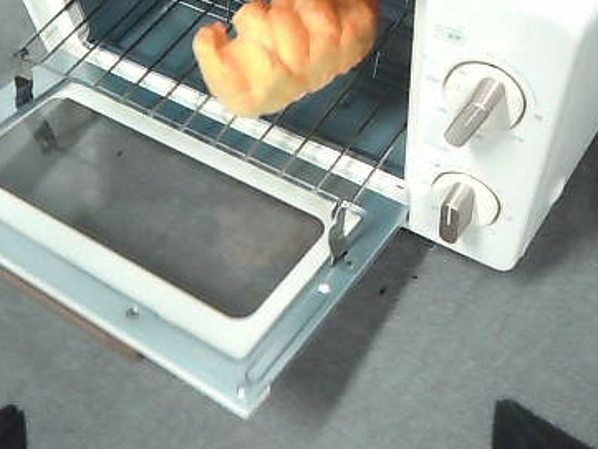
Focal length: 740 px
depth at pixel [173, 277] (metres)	0.472
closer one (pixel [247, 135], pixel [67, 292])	pixel [67, 292]
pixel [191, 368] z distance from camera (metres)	0.371
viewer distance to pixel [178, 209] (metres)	0.504
